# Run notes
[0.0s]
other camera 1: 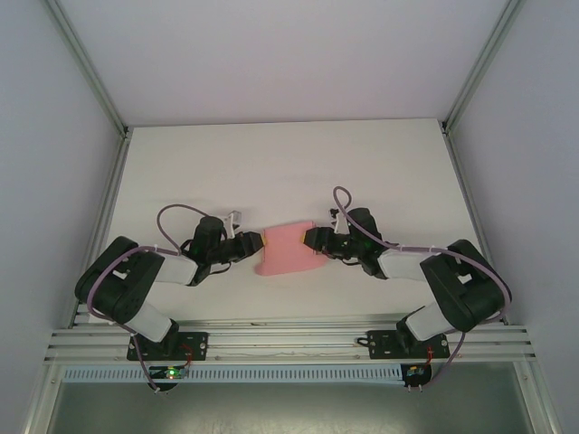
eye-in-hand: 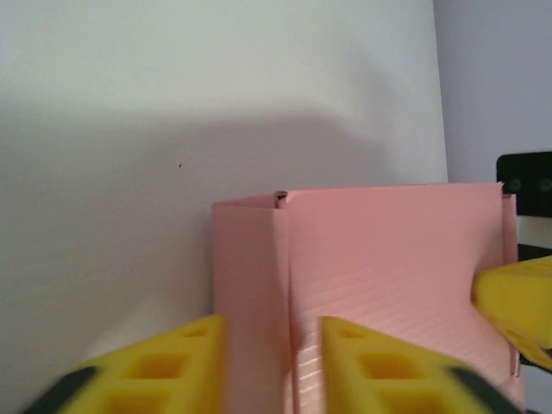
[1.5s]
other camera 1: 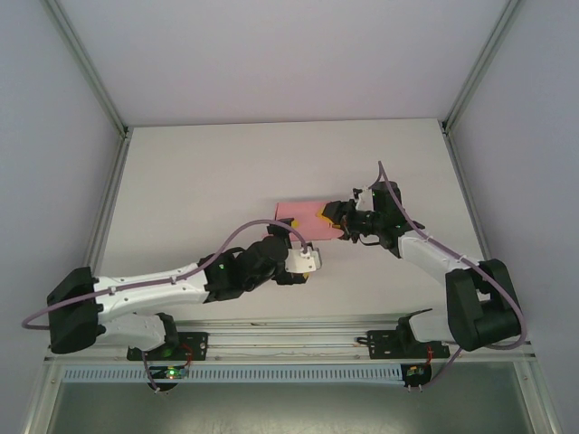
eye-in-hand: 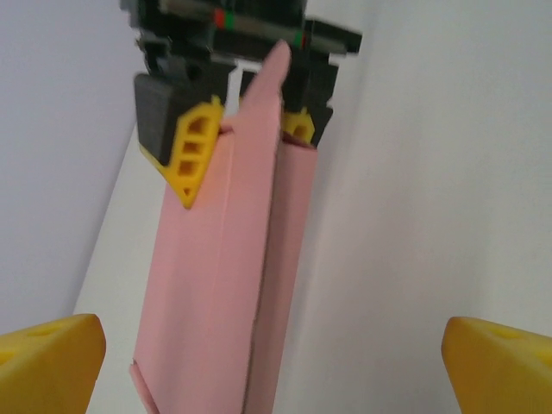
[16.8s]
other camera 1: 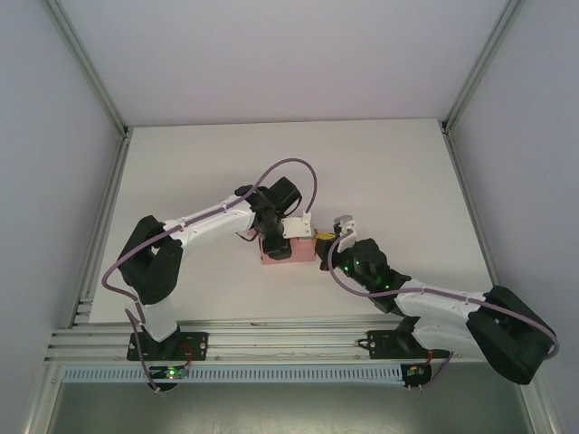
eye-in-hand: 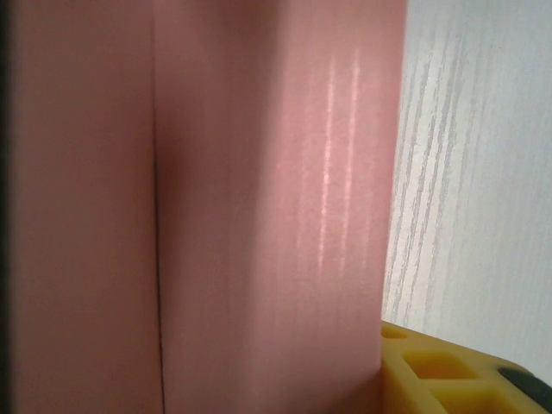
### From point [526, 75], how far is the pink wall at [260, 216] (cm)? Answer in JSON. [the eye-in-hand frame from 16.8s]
{"result_cm": 17.1}

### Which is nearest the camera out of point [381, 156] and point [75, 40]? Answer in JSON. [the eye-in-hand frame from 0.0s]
{"result": "point [75, 40]"}

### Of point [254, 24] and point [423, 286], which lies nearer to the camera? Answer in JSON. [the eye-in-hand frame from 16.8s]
{"result": "point [254, 24]"}

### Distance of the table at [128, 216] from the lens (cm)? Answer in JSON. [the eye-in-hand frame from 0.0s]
{"result_cm": 10.5}

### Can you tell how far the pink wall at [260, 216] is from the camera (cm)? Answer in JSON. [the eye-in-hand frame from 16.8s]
{"result_cm": 5.4}

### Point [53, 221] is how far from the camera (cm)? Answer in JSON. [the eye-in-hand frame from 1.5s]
{"result_cm": 57.4}

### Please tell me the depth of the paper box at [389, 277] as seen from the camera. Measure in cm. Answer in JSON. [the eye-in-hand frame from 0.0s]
{"result_cm": 12.4}

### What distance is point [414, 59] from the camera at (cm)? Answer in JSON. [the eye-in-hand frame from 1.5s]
{"result_cm": 29.6}

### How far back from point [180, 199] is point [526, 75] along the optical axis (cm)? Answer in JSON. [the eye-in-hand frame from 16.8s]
{"result_cm": 9.9}

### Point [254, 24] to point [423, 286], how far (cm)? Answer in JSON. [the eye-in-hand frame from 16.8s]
{"result_cm": 15.7}

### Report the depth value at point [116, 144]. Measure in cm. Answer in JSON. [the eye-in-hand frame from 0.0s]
{"result_cm": 10.3}

